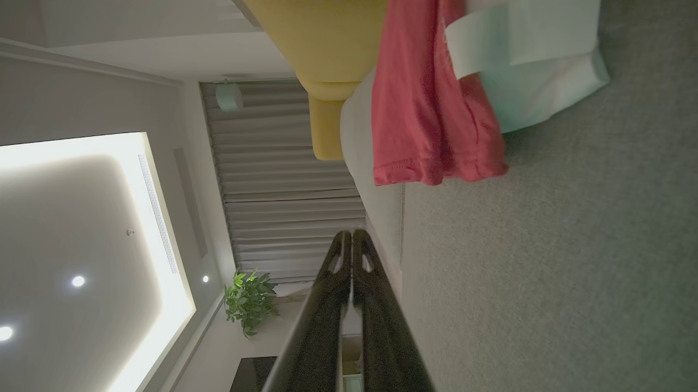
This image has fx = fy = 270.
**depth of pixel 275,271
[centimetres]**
428.7 centimetres.

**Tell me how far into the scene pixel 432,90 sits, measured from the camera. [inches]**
6.1 inches, roughly.

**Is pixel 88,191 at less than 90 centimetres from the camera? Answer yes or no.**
no

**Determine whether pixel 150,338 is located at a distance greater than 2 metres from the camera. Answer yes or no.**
yes

